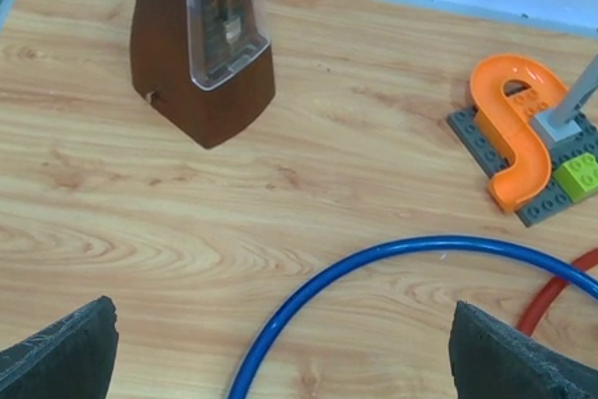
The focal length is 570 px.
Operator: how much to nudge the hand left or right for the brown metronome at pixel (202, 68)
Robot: For the brown metronome at pixel (202, 68): 6.5 cm left.
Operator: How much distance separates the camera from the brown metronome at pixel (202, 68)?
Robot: Approximately 43.2 cm.
